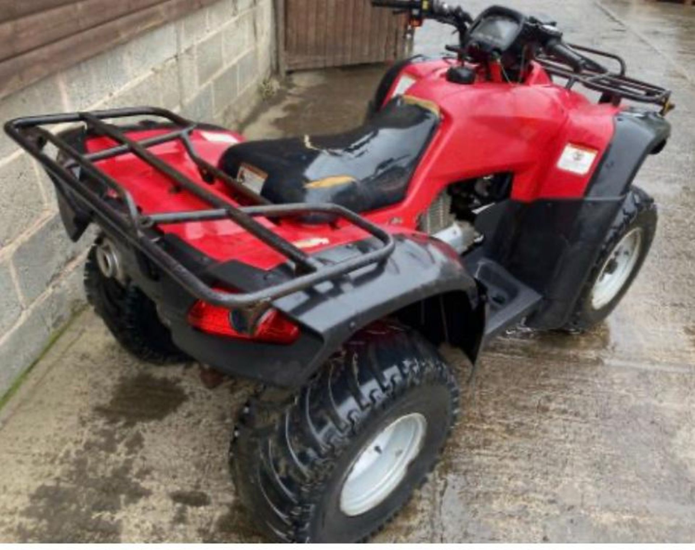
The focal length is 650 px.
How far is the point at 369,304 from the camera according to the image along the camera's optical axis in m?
1.50

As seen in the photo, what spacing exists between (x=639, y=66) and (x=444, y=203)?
22.9ft

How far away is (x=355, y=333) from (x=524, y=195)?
3.79ft

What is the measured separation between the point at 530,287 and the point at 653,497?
0.89 metres

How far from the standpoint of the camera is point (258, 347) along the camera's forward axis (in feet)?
5.15

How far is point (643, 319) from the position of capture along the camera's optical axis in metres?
3.33

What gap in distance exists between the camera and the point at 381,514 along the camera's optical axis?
2.11 metres

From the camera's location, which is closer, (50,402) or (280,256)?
(280,256)

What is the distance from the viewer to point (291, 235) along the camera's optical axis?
1.73 m

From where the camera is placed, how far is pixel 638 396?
9.22 feet

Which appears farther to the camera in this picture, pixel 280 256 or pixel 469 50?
pixel 469 50

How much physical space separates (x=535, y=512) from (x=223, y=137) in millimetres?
1716

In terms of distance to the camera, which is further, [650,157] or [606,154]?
[650,157]

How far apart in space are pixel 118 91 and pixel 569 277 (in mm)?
2343

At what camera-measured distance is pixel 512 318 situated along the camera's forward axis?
2.53 m

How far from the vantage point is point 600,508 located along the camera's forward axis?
7.48 feet

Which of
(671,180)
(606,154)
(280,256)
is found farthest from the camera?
(671,180)

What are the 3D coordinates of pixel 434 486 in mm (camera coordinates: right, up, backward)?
(311, -760, -2334)

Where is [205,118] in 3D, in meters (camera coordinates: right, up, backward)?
(-1.02, 1.13, -4.68)

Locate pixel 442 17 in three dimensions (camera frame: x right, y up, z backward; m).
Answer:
(0.39, 1.05, -2.64)

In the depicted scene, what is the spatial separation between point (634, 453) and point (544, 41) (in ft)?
5.22

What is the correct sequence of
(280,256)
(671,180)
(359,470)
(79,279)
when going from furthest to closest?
1. (671,180)
2. (79,279)
3. (359,470)
4. (280,256)

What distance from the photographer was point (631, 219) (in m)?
2.75
